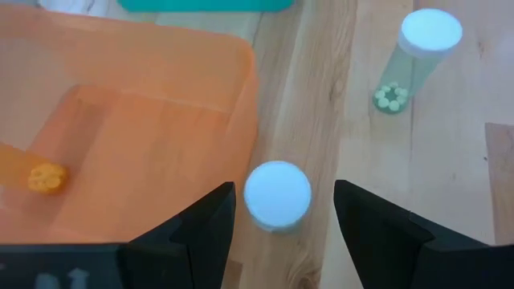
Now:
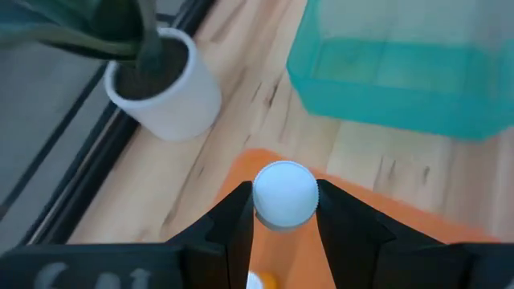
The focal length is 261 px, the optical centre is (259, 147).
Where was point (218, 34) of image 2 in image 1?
out of view
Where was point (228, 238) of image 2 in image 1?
on the gripper
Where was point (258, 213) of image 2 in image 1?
moved
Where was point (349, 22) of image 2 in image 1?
out of view
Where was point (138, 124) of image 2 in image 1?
out of view
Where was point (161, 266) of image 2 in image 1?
on the gripper
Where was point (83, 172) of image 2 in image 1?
out of view
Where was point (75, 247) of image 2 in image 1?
on the gripper
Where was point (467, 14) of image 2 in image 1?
out of view
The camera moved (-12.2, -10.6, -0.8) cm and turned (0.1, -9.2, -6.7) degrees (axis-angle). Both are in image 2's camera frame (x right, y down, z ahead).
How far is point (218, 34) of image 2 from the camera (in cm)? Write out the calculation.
In image 1: out of view, so can't triangulate
Depth ≈ 35.4 cm
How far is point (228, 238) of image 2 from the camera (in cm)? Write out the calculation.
In image 1: it moves with the camera, so can't triangulate
Depth ≈ 6.1 cm
